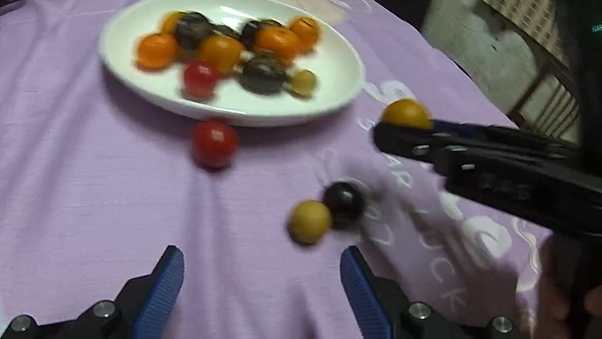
If the red fruit located at [214, 144] slid into the dark fruit located at [343, 202], which way would the dark fruit located at [343, 202] get knocked from the camera's view, right or left?
Right
If a sideways scanning beam hits the red fruit located at [214, 144] after the tan fruit located at [309, 222], is it travelling toward the left or right?
Left
